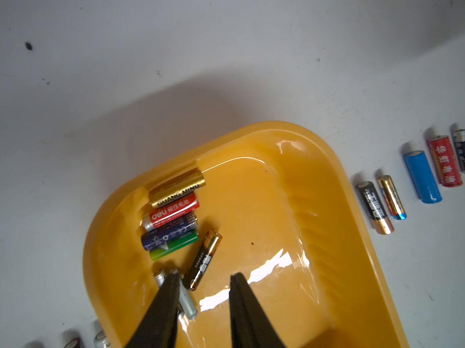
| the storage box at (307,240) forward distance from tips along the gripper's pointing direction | 7.2 cm. |
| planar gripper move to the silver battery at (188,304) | Left: 1.6 cm and down: 8.6 cm. |
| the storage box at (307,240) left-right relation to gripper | Right. |
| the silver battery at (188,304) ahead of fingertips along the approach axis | 4.1 cm. |
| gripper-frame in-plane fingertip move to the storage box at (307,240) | Right: 9.4 cm and down: 4.8 cm. |
